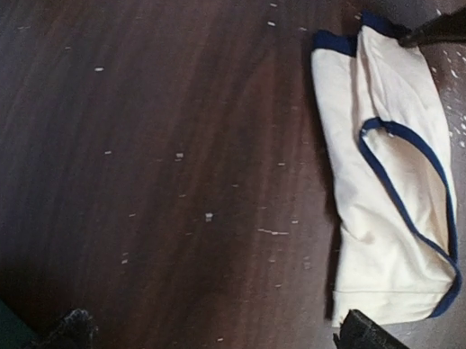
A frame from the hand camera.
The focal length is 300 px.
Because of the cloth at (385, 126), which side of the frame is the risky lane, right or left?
right
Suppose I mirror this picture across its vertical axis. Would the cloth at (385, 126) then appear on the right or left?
left
